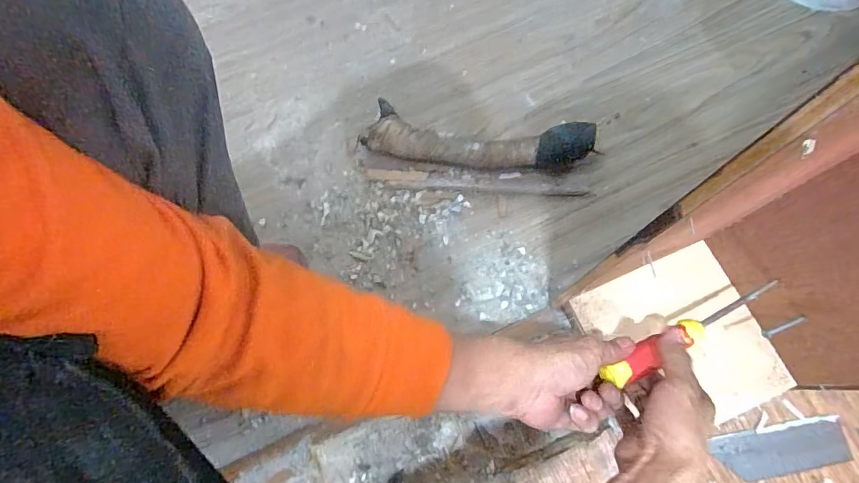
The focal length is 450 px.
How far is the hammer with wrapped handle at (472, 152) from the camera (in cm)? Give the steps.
Endpoints: (369, 125), (593, 151)
Real size ≈ 30.8 cm
Size in the image = √((593 - 369)² + (151 - 125)²) = 226 px
Depth = focal length · real size / size in the image = 450 · 30.8 / 226 = 61.3 cm
